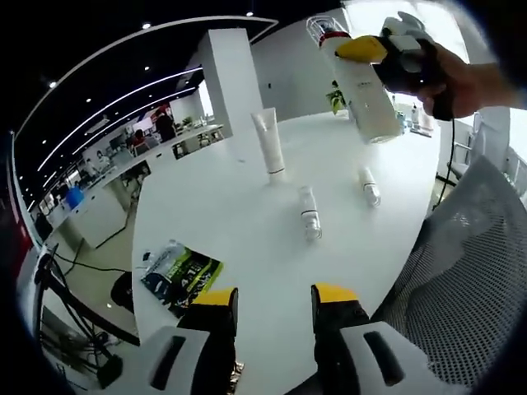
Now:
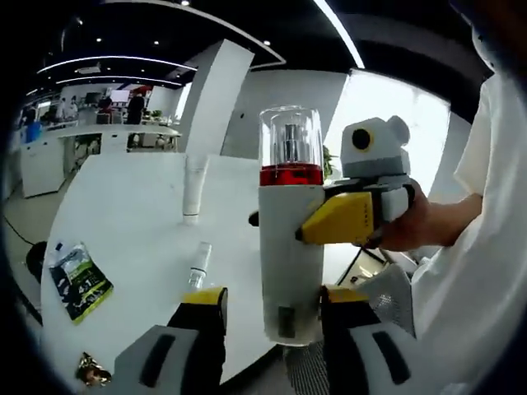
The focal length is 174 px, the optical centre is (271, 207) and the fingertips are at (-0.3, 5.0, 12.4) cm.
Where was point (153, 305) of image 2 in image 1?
[275, 263]
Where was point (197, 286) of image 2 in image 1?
[314, 227]
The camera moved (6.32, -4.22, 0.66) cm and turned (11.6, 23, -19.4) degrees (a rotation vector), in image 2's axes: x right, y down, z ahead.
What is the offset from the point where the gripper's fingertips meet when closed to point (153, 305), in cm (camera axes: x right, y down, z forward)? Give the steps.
Same point in image 1: (275, 263)
Lens distortion: too large to triangulate
Depth by eye ~ 18.8 cm
Right of the camera ~ -18.0 cm
Down from the camera ~ 15.0 cm
From the fingertips = (right, down, depth) - fingertips = (-18.0, 15.0, 18.8) - (-0.3, 5.0, 12.4) = (-17.7, 10.0, 6.4) cm
Between the fingers? no
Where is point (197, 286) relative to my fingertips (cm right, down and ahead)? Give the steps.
Same point in image 1: (314, 227)
Lens distortion: too large to triangulate
Depth by eye ~ 23.8 cm
Right of the camera ~ -11.8 cm
Down from the camera ~ 12.6 cm
From the fingertips = (right, down, depth) - fingertips = (-11.8, 12.6, 23.8) - (-0.3, 5.0, 12.4) = (-11.5, 7.6, 11.4) cm
Between the fingers? no
